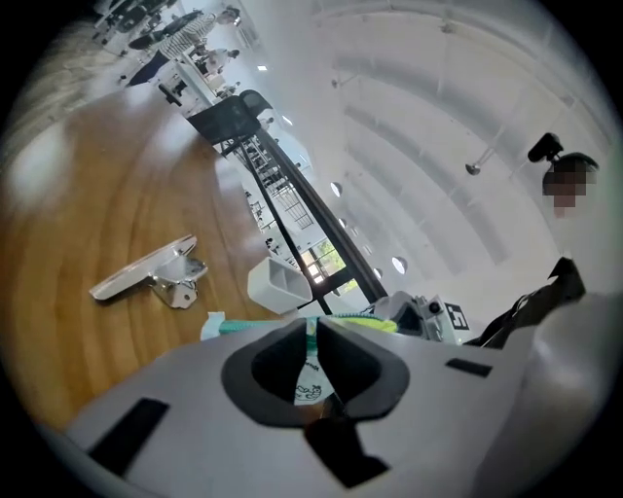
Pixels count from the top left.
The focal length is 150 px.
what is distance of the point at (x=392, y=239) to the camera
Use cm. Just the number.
475.5
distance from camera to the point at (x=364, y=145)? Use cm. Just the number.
369.4
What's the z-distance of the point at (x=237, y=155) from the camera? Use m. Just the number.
3.624
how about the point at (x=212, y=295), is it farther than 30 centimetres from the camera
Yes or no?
No
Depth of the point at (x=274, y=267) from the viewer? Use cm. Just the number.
35.0
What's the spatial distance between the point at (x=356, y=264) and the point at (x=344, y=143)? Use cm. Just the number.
522.1
